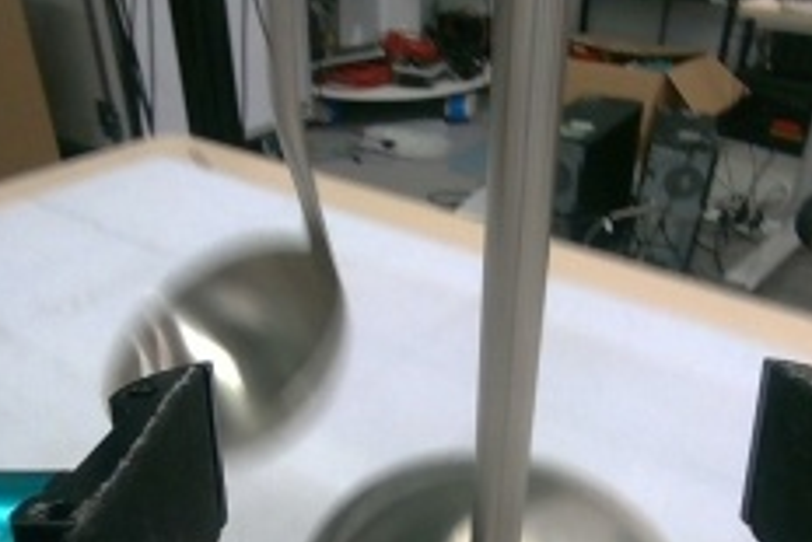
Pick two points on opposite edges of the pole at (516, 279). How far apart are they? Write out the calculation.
Physical size ≈ 1.7 cm
Edges: (485, 277), (544, 281)
Size in pixels = √((544 - 485)² + (281 - 277)²) = 59 px
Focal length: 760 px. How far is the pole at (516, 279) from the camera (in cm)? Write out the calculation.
Depth = focal length × physical size / size in pixels = 760 × 1.7 / 59 = 21.9 cm
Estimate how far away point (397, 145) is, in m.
2.80
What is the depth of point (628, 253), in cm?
185.2
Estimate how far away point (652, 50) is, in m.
2.68
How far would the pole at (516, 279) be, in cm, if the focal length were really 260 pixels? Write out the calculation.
Depth = focal length × physical size / size in pixels = 260 × 1.7 / 59 = 7.5 cm
